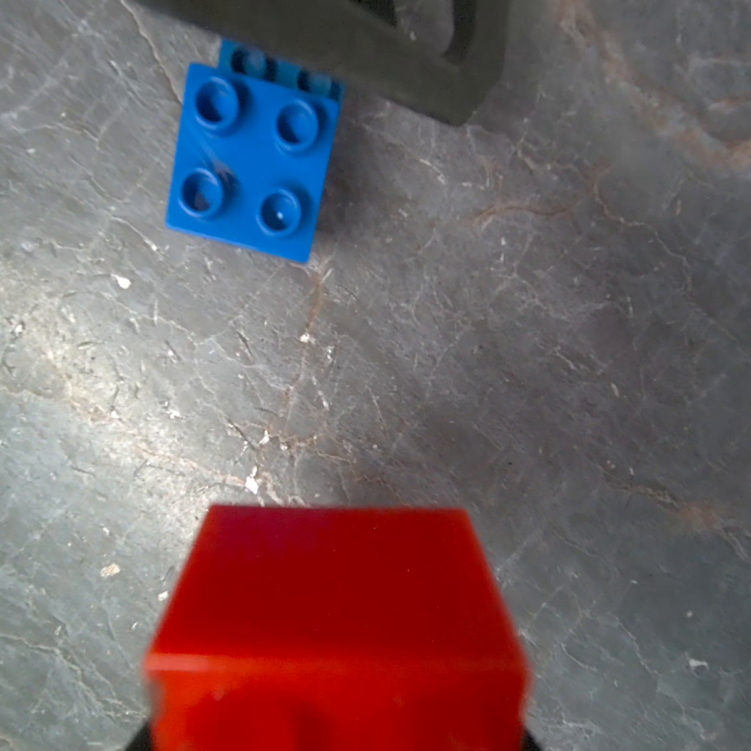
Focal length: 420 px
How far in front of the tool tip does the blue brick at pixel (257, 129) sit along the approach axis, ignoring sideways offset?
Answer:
I'd say 3.4 cm.
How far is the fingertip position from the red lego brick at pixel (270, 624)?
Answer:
I estimate 3.8 cm.
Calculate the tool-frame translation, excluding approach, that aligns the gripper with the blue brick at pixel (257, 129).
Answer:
The in-plane displacement from the gripper axis to the blue brick at pixel (257, 129) amounts to 1.6 cm left and 8.9 cm up.
